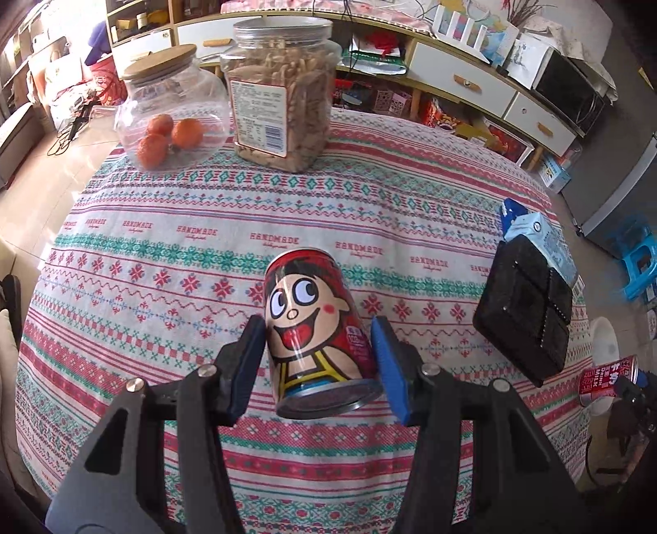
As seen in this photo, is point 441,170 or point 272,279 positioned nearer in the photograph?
point 272,279

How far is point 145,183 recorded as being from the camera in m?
0.224

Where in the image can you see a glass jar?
[172,110]

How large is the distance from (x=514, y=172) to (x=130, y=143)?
21.88 inches

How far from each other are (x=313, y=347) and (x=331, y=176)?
18.5 centimetres

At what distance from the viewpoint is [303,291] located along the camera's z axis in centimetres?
11.5

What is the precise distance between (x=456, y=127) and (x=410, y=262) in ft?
2.986

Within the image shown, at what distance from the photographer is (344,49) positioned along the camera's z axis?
2.364 feet

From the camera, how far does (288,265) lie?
130 millimetres

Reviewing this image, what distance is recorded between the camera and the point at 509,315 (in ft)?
0.452

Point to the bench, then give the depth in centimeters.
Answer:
(164, 255), 18.7 centimeters

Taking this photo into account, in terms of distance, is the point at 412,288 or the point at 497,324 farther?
the point at 412,288

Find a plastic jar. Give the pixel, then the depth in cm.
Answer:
[283,90], 16.3 cm

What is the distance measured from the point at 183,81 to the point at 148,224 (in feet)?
0.469

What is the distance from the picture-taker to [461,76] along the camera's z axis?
25.52 inches

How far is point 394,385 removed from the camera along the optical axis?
77 millimetres

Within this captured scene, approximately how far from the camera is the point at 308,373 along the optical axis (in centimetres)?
9.0

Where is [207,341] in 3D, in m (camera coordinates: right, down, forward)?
(-0.077, 0.058, 0.159)

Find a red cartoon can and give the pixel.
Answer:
(316, 324)

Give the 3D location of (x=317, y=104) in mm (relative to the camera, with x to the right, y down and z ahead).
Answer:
(0, -141, 203)

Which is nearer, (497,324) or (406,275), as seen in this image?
(497,324)
